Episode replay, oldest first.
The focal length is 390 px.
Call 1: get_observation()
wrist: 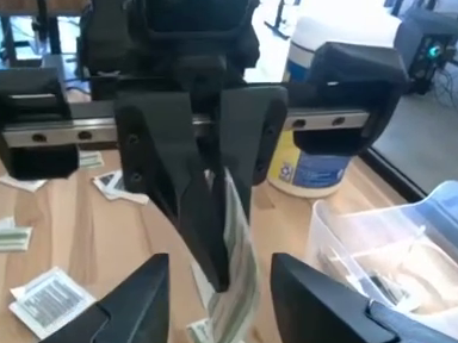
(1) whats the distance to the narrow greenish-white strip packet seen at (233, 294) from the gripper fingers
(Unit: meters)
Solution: 0.028
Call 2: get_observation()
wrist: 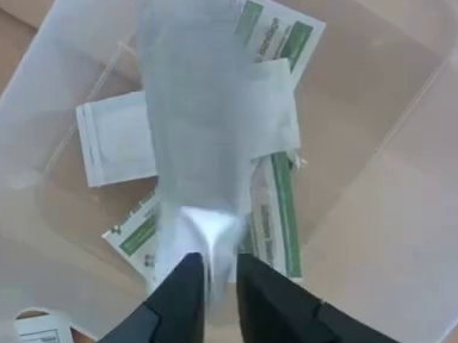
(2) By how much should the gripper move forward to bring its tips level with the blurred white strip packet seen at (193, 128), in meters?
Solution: 0.048
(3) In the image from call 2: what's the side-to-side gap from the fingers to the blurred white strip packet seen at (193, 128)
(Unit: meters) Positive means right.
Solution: -0.010
